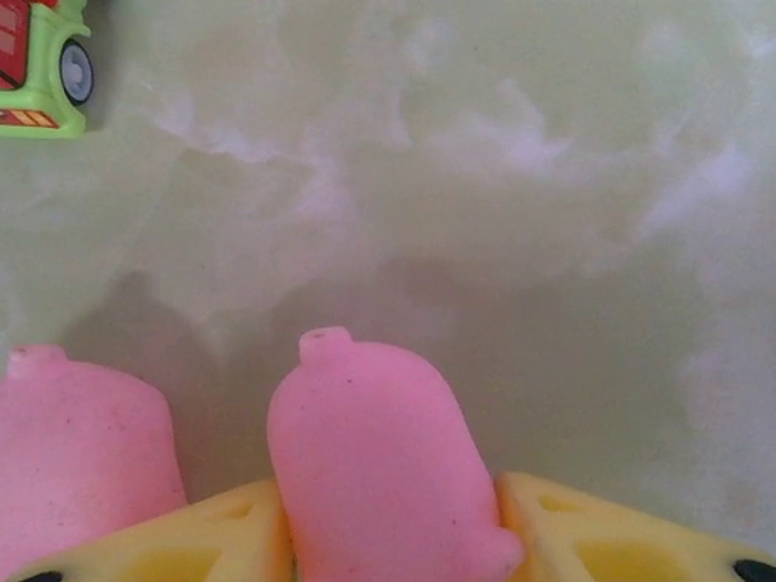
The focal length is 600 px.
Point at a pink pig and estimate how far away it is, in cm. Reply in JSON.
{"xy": [406, 553], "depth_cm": 7.4}
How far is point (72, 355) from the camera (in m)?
0.104
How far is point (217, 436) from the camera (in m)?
0.102
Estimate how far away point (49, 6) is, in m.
0.093
